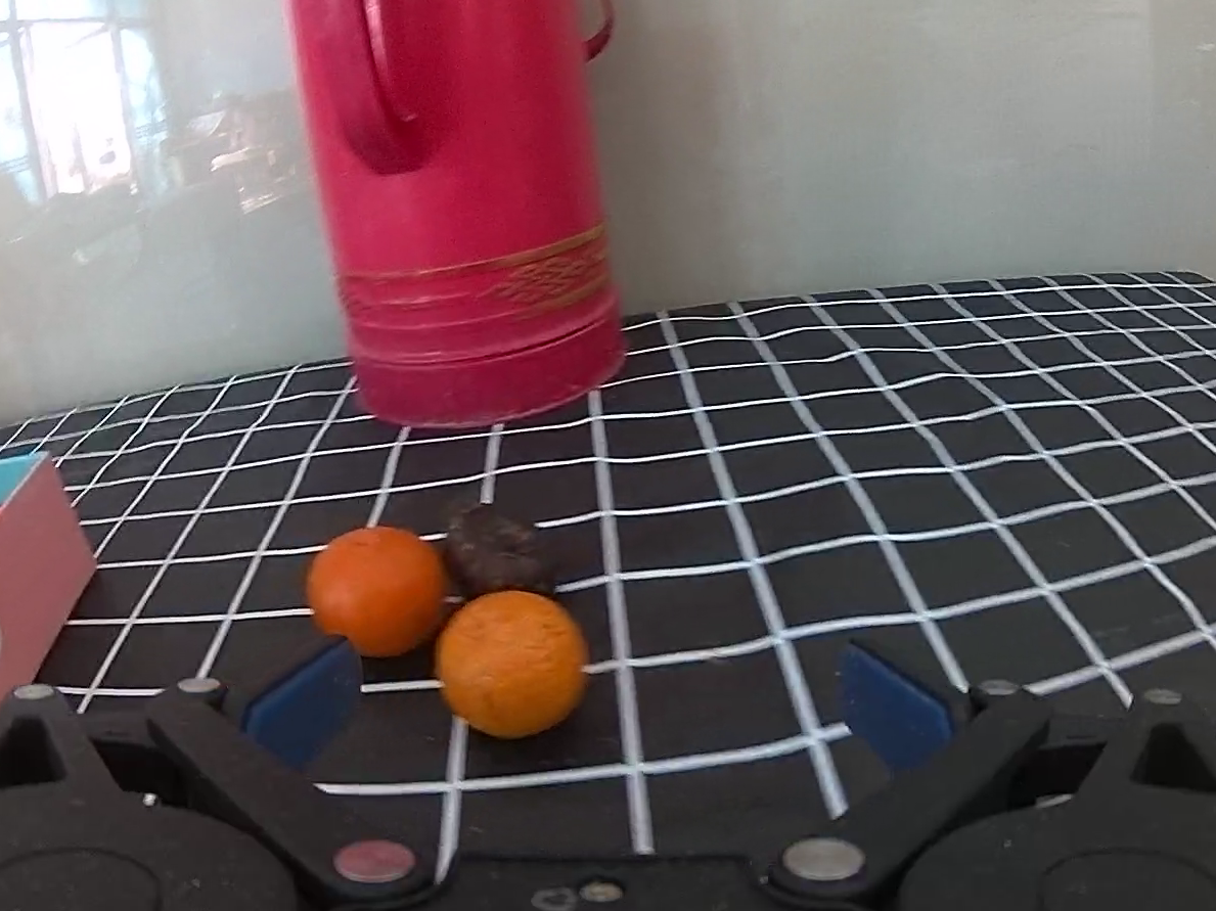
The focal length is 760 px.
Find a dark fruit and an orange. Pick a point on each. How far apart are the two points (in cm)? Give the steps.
Dark fruit: at (493, 551), depth ≈ 23.0 cm
Orange: at (509, 652), depth ≈ 18.3 cm
Offset across the image ≈ 2.2 cm
Depth offset = 23.0 - 18.3 = 4.7 cm
Total distance = √(offset across the image² + depth offset²) = √(2.2² + 4.7²) = 5.2 cm
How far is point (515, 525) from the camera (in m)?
0.24
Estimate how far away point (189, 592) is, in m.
0.26
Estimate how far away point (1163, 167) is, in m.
0.46
